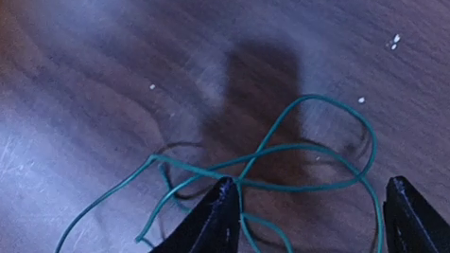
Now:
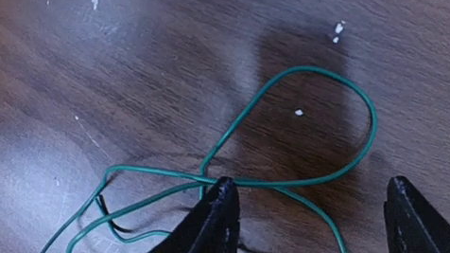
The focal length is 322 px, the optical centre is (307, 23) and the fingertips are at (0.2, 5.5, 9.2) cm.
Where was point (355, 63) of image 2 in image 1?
[406, 67]
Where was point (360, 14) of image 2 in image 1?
[412, 30]
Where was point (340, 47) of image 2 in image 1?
[396, 53]
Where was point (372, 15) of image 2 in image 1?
[420, 32]
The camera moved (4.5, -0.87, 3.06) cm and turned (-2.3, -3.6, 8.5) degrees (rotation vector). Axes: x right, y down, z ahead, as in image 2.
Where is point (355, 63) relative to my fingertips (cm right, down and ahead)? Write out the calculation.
Match in image 1: (406, 67)
Lens distortion: small
With the camera's turn undone = (406, 67) rotated by (2.3, 3.6, -8.5) degrees = (433, 38)
Parallax in x = 433 - 355 = 78 px
Pixels from centre = 433 - 307 = 126 px
Depth = (focal length × move right - pixels from centre × move ahead) / parallax = (322 × 4.5 - 126 × 3.06) / 78 = (1449 - 385.56) / 78 = 1063.44 / 78 = 13.6 cm
Right of the camera = (x - centre x) × depth / focal length = (355 - 307) × 13.6 / 322 = 2.0 cm
Down from the camera = (y - centre y) × depth / focal length = (63 - 23) × 13.6 / 322 = 1.7 cm
Offset = (right, down, depth) - fingertips = (2.0, 1.7, 13.6) - (0.2, 5.5, 9.2) = (1.8, -3.8, 4.4) cm
Between the fingers? no
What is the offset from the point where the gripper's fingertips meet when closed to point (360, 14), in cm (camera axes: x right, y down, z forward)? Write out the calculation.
Match in image 1: (412, 30)
Lens distortion: small
With the camera's turn undone = (412, 30) rotated by (2.3, 3.6, -8.5) degrees = (434, 0)
Parallax in x = 434 - 360 = 74 px
Pixels from centre = 434 - 307 = 127 px
Depth = (focal length × move right - pixels from centre × move ahead) / parallax = (322 × 4.5 - 127 × 3.06) / 74 = (1449 - 388.62) / 74 = 1060.38 / 74 = 14.3 cm
Right of the camera = (x - centre x) × depth / focal length = (360 - 307) × 14.3 / 322 = 2.4 cm
Down from the camera = (y - centre y) × depth / focal length = (14 - 23) × 14.3 / 322 = -0.4 cm
Offset = (right, down, depth) - fingertips = (2.4, -0.4, 14.3) - (0.2, 5.5, 9.2) = (2.2, -5.9, 5.1) cm
Between the fingers? no
